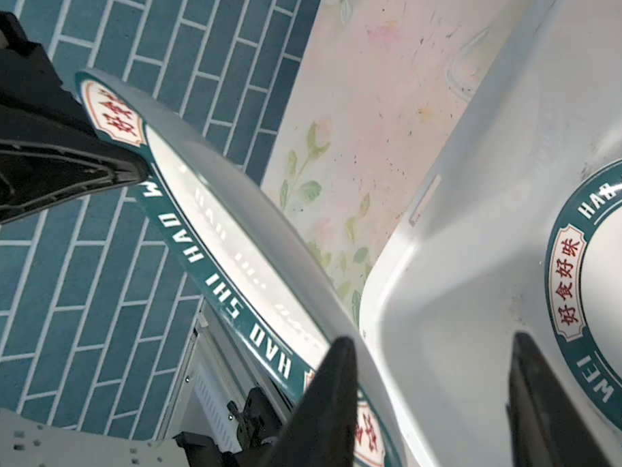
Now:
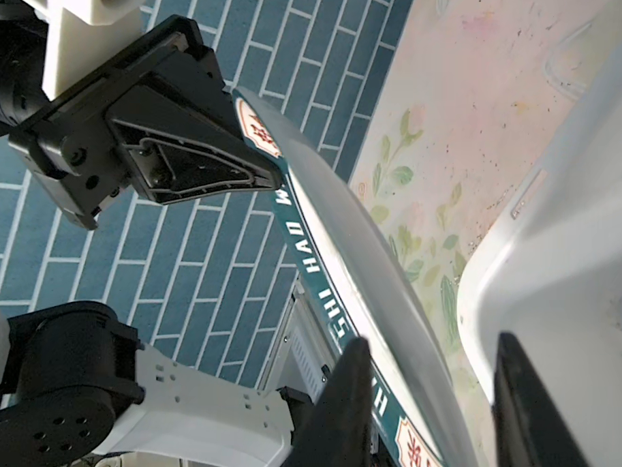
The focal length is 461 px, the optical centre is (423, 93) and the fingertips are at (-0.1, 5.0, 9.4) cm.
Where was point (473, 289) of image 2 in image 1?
[374, 301]
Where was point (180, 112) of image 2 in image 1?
[9, 115]
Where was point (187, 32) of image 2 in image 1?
[4, 27]
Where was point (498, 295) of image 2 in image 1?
[400, 304]
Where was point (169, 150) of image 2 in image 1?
[1, 159]
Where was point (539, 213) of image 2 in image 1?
[436, 215]
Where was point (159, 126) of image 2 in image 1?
out of view
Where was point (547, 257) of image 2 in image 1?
[447, 260]
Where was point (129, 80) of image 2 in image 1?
out of view
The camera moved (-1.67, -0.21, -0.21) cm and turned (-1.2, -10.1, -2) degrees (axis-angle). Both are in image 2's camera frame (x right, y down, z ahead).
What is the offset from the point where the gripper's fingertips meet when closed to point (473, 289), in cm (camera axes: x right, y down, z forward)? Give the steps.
Same point in image 1: (374, 301)
Lens distortion: small
Corrected for the turn = (374, 301) rotated by (1.2, 10.1, 2) degrees = (449, 288)
Disparity in x = 449 - 473 = -24 px
Pixels from centre = 449 - 423 = 26 px
Depth = (focal length × move right - pixels from centre × move ahead) / disparity = (461 × (-1.67) - 26 × (-0.21)) / (-24) = (-769.87 - (-5.46)) / (-24) = -764.41 / (-24) = 31.9 cm
Right of the camera ≈ 3.4 cm
Down from the camera ≈ 12.6 cm
From the fingertips = (right, down, depth) - fingertips = (3.4, 12.6, 31.9) - (-0.1, 5.0, 9.4) = (3.5, 7.6, 22.5) cm
Is that point where the fingertips would close? no
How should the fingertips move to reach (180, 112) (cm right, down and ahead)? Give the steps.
Same point in image 1: (9, 115)
Lens distortion: small
Corrected for the turn = (9, 115) rotated by (1.2, 10.1, 2) degrees = (137, 92)
Disparity in x = 137 - 180 = -43 px
Pixels from centre = 137 - 423 = -286 px
Depth = (focal length × move right - pixels from centre × move ahead) / disparity = (461 × (-1.67) - (-286) × (-0.21)) / (-43) = (-769.87 - 60.06) / (-43) = -829.93 / (-43) = 19.3 cm
Right of the camera = (x - centre x) × depth / focal length = (180 - 423) × 19.3 / 461 = -10.2 cm
Down from the camera = (y - centre y) × depth / focal length = (112 - 93) × 19.3 / 461 = 0.8 cm
From the fingertips = (right, down, depth) - fingertips = (-10.2, 0.8, 19.3) - (-0.1, 5.0, 9.4) = (-10.1, -4.2, 9.9) cm
Is that point where the fingertips would close? no
